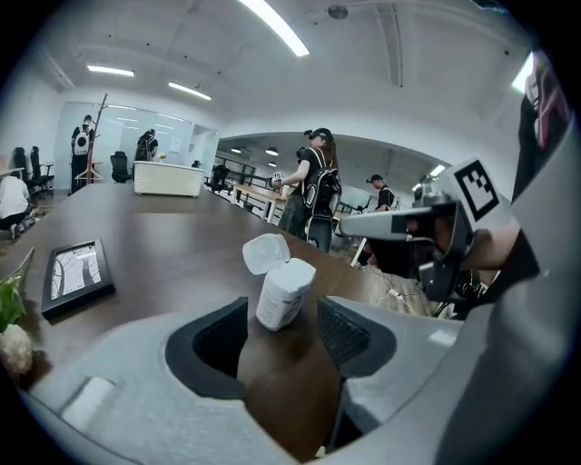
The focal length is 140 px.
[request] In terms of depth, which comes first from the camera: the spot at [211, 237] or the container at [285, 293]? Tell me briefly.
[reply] The container at [285, 293] is in front.
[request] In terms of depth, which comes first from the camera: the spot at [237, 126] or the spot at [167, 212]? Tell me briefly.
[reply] The spot at [167, 212] is in front.
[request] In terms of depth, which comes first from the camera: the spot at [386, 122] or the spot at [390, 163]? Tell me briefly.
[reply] The spot at [386, 122] is in front.
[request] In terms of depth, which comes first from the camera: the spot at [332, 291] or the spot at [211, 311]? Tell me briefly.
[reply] The spot at [211, 311] is in front.
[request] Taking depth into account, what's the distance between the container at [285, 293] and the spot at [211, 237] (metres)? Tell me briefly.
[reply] My estimate is 0.274 m.
